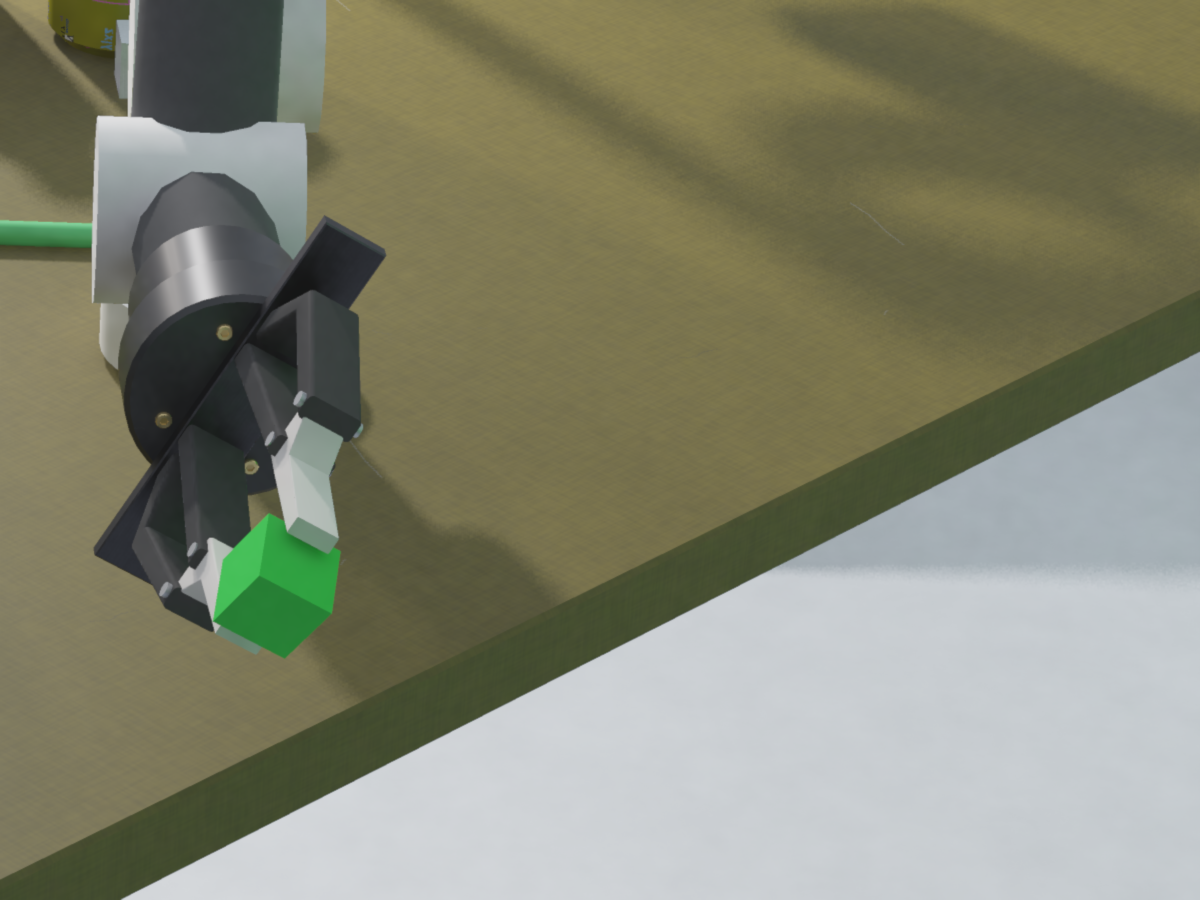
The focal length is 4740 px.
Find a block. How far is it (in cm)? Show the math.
Position in the image: (275, 588)
Opposite edges: (249, 639), (301, 540)
Apparent span = √((301 - 249)² + (639 - 540)²) = 112 px
Actual span ≈ 3.1 cm
Depth = focal length · actual span / apparent span = 4740 · 3.1 / 112 = 131.2 cm
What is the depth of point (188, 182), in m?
1.519
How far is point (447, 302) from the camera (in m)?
1.807
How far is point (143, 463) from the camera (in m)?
1.671
